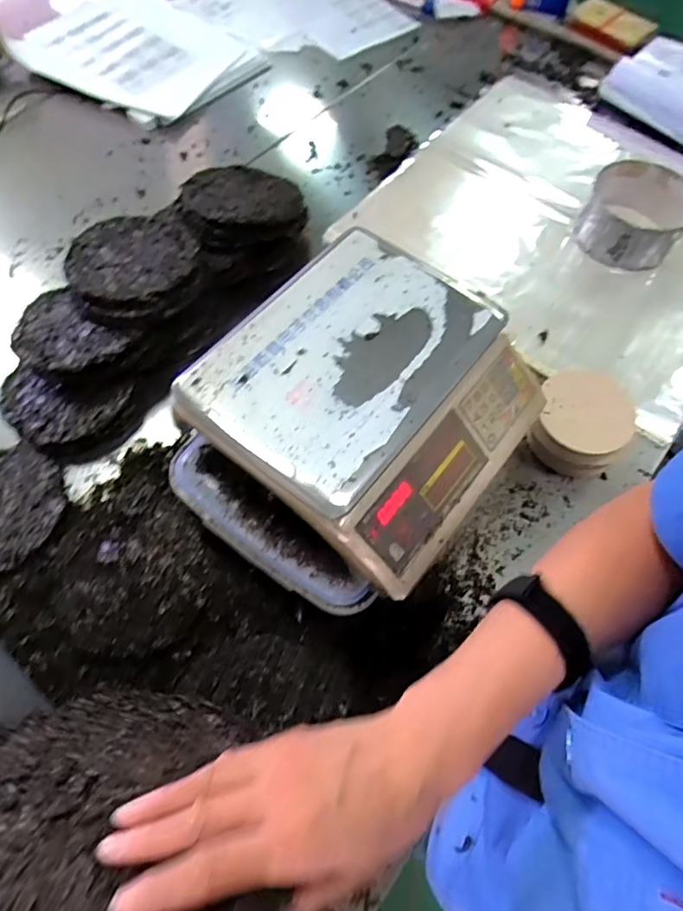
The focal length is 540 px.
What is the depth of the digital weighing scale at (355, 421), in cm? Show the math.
Edge pixels: (447, 277), (241, 556)
Actual size ≈ 39.7 cm
Size in pixels = √((447 - 241)² + (556 - 277)²) = 347 px
Depth = focal length · actual size / size in pixels = 540 · 39.7 / 347 = 61.8 cm
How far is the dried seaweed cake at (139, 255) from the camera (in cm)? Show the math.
Edge pixels: (64, 260), (199, 260)
Actual size ≈ 21.3 cm
Size in pixels = 199 - 64 = 135 px
Depth = focal length · actual size / size in pixels = 540 · 21.3 / 135 = 85.2 cm
